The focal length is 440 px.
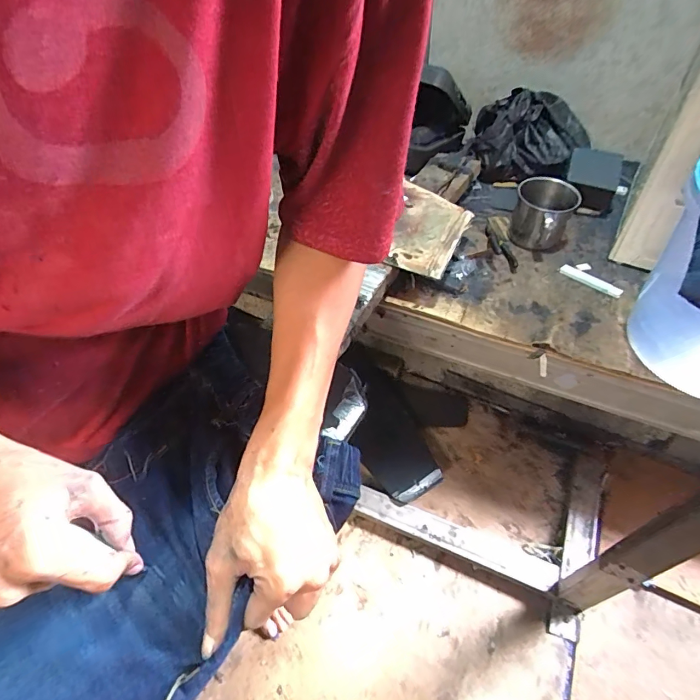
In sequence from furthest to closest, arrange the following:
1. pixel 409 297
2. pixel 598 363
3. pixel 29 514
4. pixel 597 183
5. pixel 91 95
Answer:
pixel 597 183, pixel 409 297, pixel 598 363, pixel 29 514, pixel 91 95

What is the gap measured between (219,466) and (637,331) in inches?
19.00

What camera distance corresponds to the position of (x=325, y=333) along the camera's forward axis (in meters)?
0.364

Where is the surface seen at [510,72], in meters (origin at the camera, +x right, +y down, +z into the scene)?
(0.301, -0.521, 0.819)

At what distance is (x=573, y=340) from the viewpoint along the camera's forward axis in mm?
505

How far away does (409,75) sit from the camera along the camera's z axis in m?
0.250

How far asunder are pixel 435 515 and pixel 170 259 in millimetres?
1057

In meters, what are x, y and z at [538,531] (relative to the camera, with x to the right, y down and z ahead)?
(0.492, 0.473, 1.137)

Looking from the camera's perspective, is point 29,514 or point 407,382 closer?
point 29,514

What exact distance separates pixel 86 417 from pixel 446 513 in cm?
100.0

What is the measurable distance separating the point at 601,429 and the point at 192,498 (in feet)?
4.114

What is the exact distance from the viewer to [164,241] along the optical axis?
0.848ft

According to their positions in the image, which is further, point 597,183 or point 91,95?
point 597,183

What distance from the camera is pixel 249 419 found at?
1.314ft

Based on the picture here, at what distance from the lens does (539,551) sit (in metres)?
1.105

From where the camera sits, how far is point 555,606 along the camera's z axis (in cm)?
104.3

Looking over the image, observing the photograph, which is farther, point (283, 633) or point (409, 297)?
point (283, 633)

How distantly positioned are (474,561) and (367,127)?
43.47 inches

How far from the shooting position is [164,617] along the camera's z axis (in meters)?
0.318

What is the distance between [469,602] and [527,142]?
40.03 inches

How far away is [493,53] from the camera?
0.827m

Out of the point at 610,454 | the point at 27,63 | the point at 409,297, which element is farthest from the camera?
the point at 610,454

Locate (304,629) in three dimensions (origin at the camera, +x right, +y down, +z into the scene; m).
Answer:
(-0.109, 0.675, 1.052)
